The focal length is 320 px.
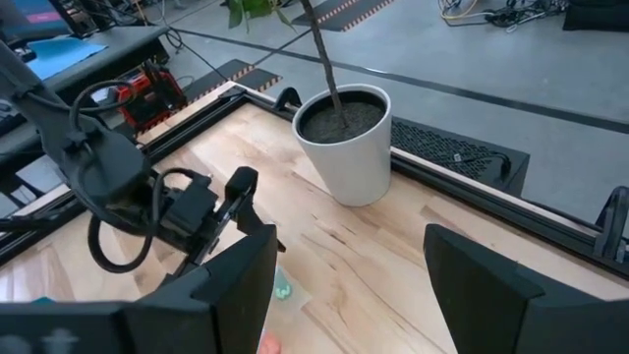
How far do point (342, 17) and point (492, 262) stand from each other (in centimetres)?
398.2

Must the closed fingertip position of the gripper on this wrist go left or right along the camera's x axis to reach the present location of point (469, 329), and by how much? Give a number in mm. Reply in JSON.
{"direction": "right", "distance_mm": 27}

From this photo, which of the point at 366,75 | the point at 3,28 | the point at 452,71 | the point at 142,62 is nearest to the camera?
the point at 3,28

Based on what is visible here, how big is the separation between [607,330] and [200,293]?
66 millimetres

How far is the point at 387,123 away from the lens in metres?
0.396

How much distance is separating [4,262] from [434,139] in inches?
40.68

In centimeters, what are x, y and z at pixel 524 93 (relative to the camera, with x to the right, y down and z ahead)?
(119.8, -51.2, 188.2)

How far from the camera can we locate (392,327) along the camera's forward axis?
1.150 feet

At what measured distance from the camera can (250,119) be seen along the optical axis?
0.766m

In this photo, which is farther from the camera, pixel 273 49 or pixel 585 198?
pixel 273 49

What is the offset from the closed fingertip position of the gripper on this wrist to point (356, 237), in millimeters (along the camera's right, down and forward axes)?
(39, 60, 337)

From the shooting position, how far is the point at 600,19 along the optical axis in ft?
6.807

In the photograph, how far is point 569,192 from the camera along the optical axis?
53.38 inches

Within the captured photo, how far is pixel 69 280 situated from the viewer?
0.541 m

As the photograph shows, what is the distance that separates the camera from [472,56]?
232.6 centimetres

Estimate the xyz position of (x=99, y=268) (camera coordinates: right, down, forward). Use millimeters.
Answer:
(-374, 149, 541)

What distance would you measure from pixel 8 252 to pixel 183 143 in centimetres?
39.0

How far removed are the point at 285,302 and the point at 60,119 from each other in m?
0.325

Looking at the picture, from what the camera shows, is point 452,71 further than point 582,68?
Yes

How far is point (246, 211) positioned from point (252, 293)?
31.2 centimetres

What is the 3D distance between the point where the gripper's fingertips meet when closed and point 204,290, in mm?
56

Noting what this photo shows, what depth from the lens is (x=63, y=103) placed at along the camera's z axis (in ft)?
1.171

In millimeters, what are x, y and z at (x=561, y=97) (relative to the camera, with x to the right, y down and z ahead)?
(1339, -462, 1775)

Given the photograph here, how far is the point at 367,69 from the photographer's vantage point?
8.566ft

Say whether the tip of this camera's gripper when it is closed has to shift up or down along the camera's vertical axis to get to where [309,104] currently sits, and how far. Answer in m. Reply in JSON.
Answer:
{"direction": "up", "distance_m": 0.128}

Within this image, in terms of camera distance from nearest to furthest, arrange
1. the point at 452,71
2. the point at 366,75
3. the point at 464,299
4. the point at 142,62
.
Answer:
the point at 464,299, the point at 142,62, the point at 452,71, the point at 366,75

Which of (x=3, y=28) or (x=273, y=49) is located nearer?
(x=3, y=28)
